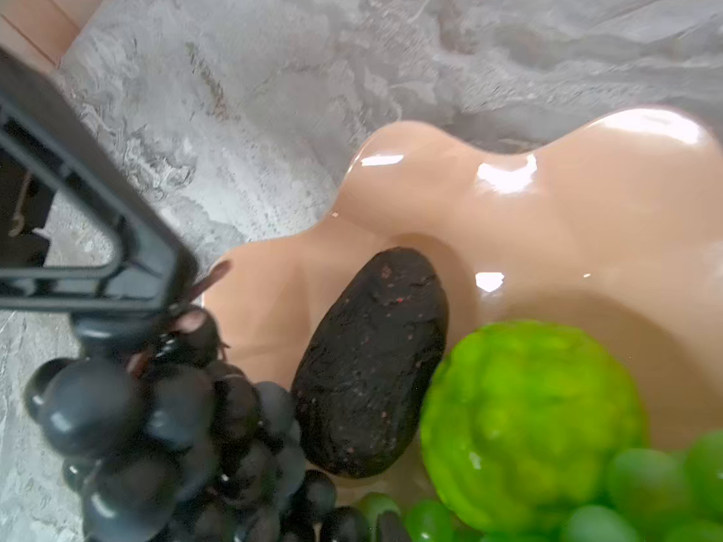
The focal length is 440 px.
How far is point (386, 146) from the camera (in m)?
0.190
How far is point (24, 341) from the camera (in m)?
0.357
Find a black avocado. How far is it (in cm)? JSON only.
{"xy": [371, 360], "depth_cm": 16.1}
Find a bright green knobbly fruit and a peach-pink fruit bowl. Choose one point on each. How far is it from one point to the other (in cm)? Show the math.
Bright green knobbly fruit: pixel (529, 428), depth: about 12.2 cm
Peach-pink fruit bowl: pixel (604, 205), depth: about 16.0 cm
Difference in the image plane: about 8.0 cm
Depth difference = 16.0 - 12.2 = 3.8 cm
Straight-line distance = sqrt(difference in the image plane^2 + depth difference^2) = sqrt(8.0^2 + 3.8^2) = 8.9 cm
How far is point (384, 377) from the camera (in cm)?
15.9
